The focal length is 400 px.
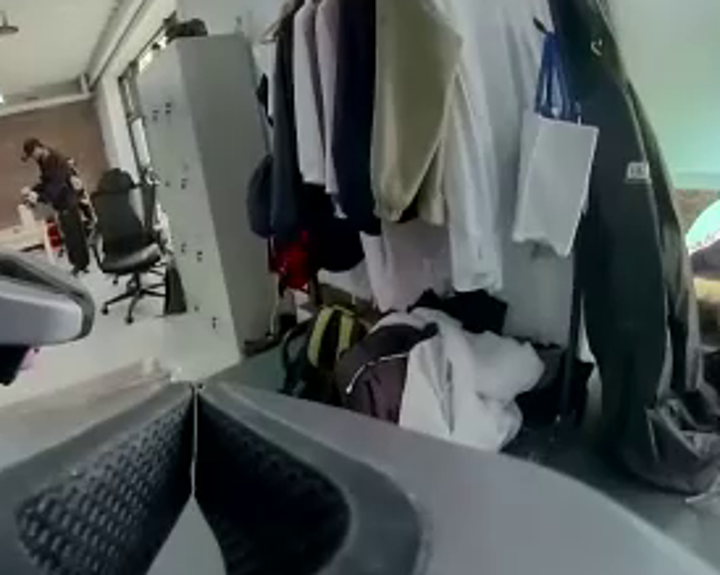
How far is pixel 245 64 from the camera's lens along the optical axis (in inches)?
72.56

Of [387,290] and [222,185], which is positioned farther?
[222,185]

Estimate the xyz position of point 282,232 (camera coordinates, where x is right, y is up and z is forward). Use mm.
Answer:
(-242, 175, 1275)

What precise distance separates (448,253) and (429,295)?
0.577 feet

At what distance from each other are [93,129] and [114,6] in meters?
2.076

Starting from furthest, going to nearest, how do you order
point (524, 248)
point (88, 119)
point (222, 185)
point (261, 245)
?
point (88, 119) > point (261, 245) > point (222, 185) > point (524, 248)

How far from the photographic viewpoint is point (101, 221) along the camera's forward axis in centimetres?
280.3

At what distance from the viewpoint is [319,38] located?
994 millimetres

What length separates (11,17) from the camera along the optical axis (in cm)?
198.5

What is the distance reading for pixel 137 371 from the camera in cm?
201.4

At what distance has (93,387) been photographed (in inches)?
73.01

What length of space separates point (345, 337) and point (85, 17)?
3973mm

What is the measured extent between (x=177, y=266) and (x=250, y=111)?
1.340m

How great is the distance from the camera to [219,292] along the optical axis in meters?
2.206

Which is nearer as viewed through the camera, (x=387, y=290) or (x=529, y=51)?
(x=529, y=51)

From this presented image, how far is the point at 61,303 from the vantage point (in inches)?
5.61

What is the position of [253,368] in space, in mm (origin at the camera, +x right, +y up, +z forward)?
(-449, -372, 1758)

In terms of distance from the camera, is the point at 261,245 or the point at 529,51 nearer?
the point at 529,51

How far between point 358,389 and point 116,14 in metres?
4.080

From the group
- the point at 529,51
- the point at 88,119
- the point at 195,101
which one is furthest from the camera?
the point at 88,119

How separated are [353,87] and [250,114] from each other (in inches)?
48.80

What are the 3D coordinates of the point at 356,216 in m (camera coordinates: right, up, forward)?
(-0.006, 0.185, 1.075)

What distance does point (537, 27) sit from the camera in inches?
32.85
